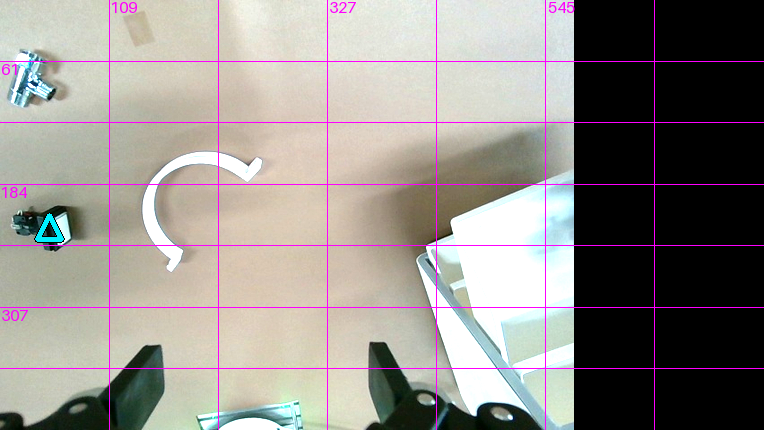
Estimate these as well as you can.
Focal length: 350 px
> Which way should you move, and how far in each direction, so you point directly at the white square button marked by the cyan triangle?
left 11.3 in; up 1.1 in
